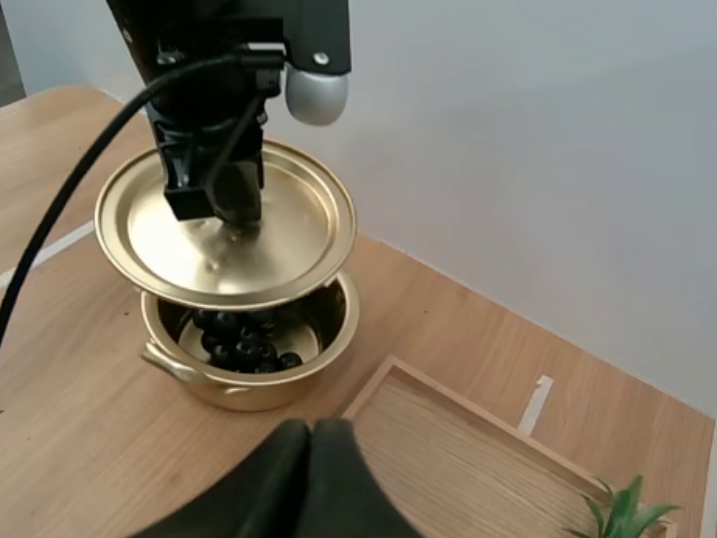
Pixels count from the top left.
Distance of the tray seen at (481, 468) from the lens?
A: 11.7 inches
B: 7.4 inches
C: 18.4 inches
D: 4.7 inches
C: 18.4 inches
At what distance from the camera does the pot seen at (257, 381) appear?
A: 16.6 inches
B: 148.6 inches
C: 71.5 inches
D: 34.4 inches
A: 16.6 inches
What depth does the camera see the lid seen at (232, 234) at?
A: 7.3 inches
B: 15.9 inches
B: 15.9 inches
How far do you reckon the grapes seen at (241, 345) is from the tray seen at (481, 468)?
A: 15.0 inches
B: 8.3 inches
B: 8.3 inches
